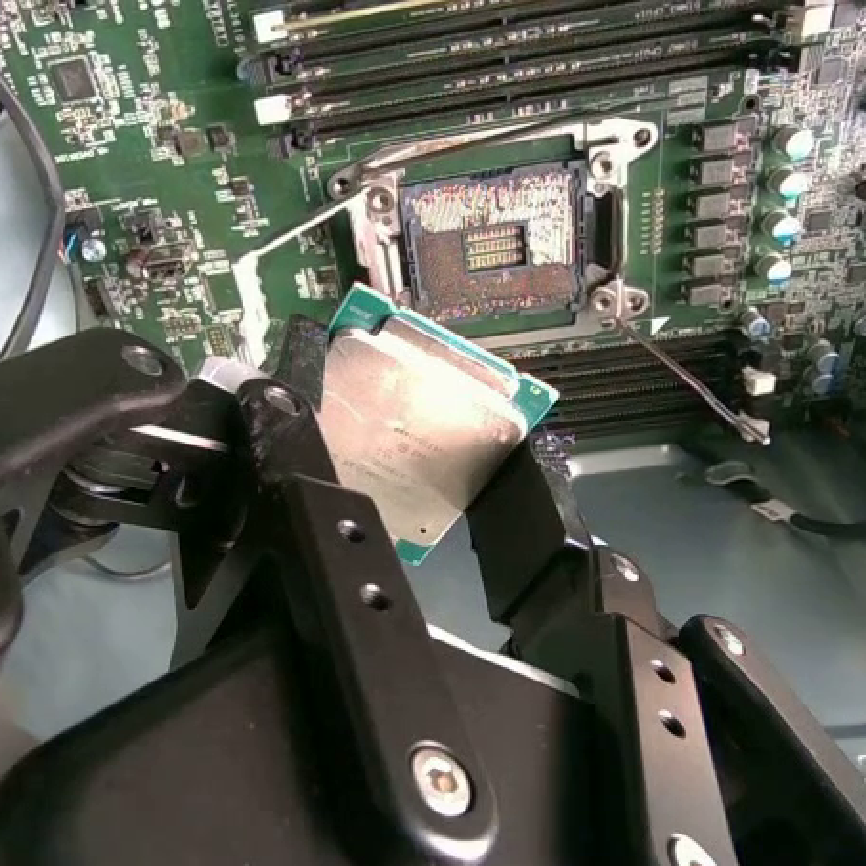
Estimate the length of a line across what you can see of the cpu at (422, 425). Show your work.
True size ≈ 4.2 cm
Endpoints: (328, 345), (487, 480)
Size in the image = √((487 - 328)² + (480 - 345)²) = 209 px
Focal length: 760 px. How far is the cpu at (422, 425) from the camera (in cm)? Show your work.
Depth = focal length × true size / size in the image = 760 × 4.2 / 209 = 15.3 cm
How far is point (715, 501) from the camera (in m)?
0.276
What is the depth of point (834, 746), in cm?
9.7
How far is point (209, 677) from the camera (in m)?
0.072
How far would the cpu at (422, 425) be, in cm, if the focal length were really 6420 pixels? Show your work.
Depth = focal length × true size / size in the image = 6420 × 4.2 / 209 = 129.0 cm
